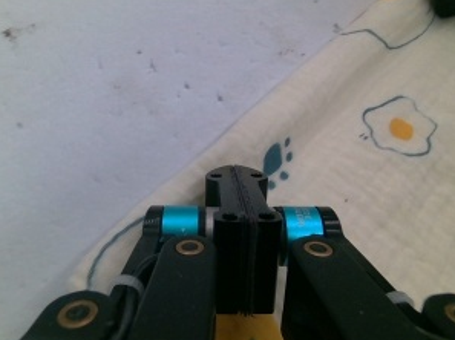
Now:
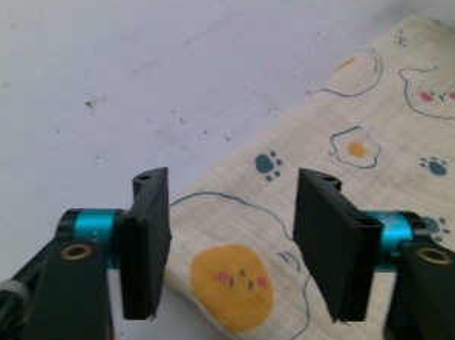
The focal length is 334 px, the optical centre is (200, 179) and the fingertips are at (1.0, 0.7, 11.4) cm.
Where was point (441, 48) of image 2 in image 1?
out of view
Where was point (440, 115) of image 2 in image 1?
out of view
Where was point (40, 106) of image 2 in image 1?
out of view
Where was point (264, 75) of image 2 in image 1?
out of view
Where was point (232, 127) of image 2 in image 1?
[226, 80]
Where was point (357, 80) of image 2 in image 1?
[407, 25]
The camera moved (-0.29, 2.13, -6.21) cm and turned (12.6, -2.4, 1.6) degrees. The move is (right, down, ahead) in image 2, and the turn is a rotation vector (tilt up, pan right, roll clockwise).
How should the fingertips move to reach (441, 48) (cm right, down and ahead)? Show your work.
Same point in image 1: out of view, so can't triangulate
Estimated depth ≈ 26.3 cm
Right of the camera ≈ 19.2 cm
Down from the camera ≈ -10.5 cm
Offset = (right, down, depth) - fingertips = (19.2, -10.5, 26.3) - (1.0, 0.7, 11.4) = (18.2, -11.2, 14.9) cm
Between the fingers? no
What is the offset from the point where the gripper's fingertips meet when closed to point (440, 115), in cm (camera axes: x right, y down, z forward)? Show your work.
Same point in image 1: out of view, so can't triangulate
Estimated depth ≈ 22.5 cm
Right of the camera ≈ 16.3 cm
Down from the camera ≈ -4.4 cm
Offset = (right, down, depth) - fingertips = (16.3, -4.4, 22.5) - (1.0, 0.7, 11.4) = (15.3, -5.1, 11.1) cm
Between the fingers? no
